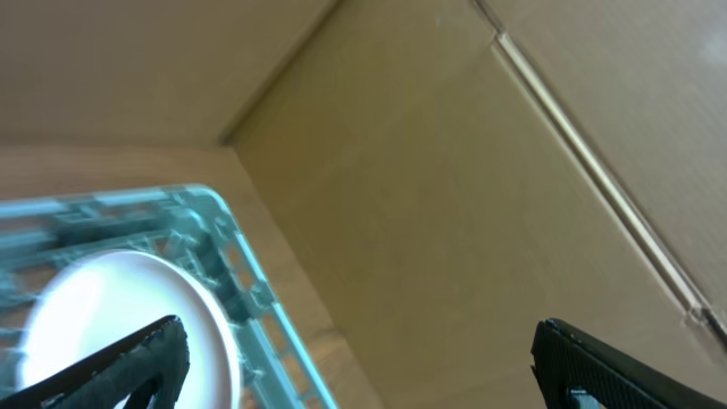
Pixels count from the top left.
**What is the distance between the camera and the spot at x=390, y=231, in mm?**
I'd estimate 514 mm.

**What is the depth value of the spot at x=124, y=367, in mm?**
71 mm.

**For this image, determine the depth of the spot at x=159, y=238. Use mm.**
409 mm or so.

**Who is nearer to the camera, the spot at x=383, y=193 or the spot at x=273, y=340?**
That's the spot at x=273, y=340.

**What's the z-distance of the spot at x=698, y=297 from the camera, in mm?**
Around 369 mm.

